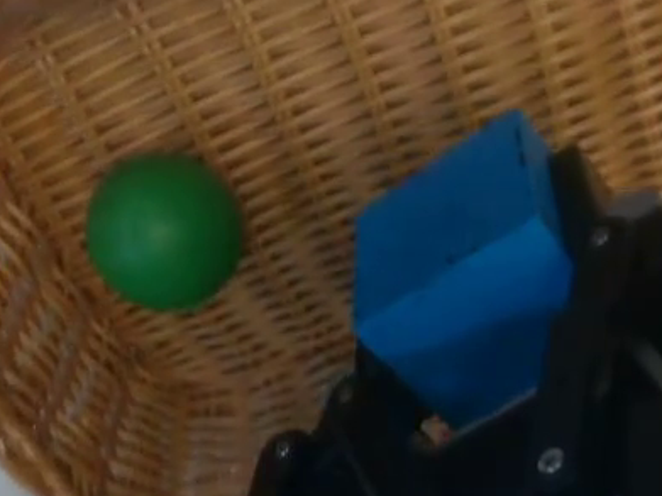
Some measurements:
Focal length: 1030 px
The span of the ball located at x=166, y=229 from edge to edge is 4.3 cm.
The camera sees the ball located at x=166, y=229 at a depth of 27.7 cm.
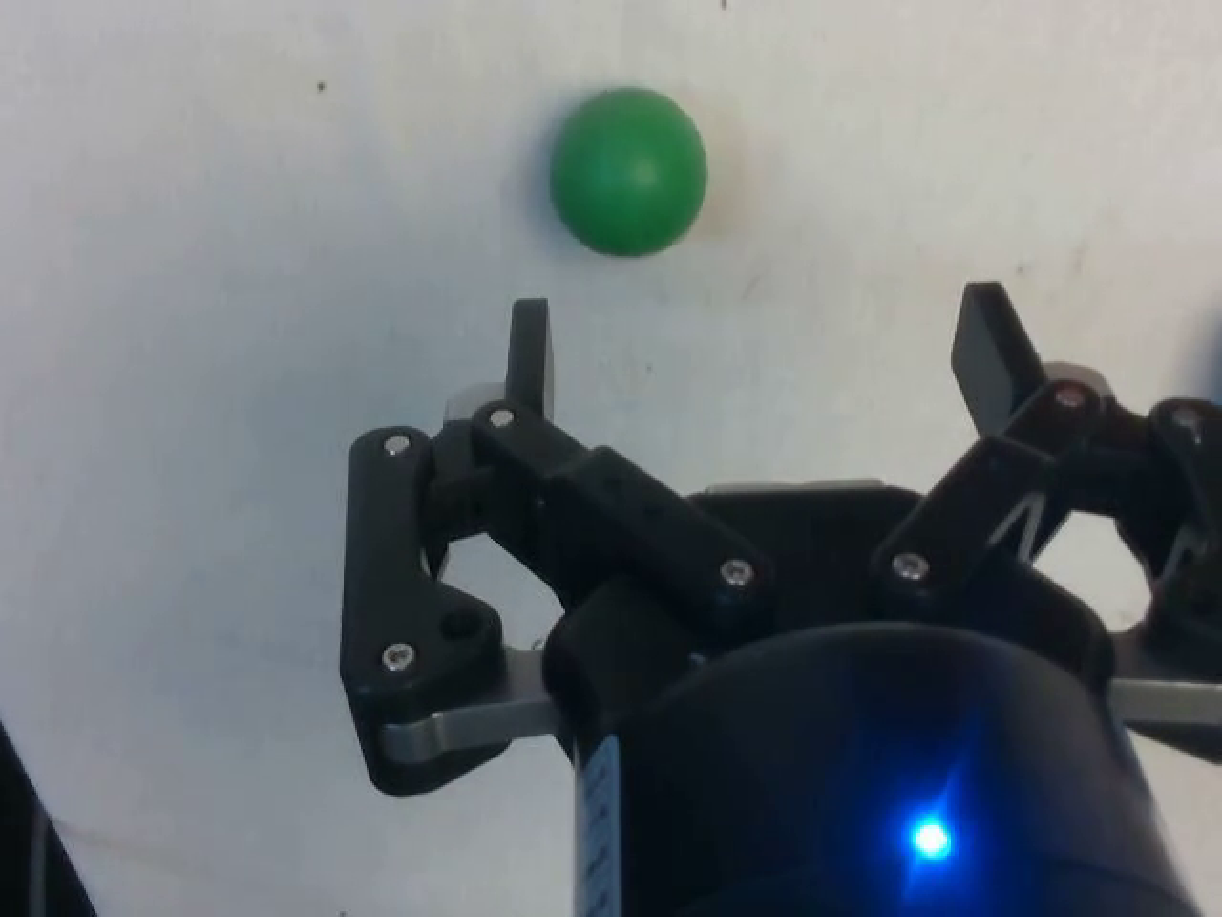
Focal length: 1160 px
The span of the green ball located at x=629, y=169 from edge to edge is 4.2 cm.
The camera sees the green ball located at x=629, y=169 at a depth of 29.9 cm.
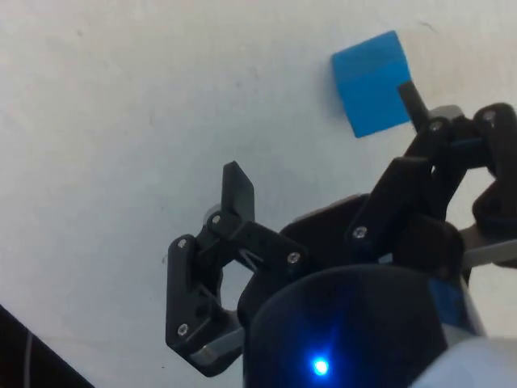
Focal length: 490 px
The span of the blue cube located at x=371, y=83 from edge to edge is 4.9 cm.
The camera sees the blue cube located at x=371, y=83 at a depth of 33.8 cm.
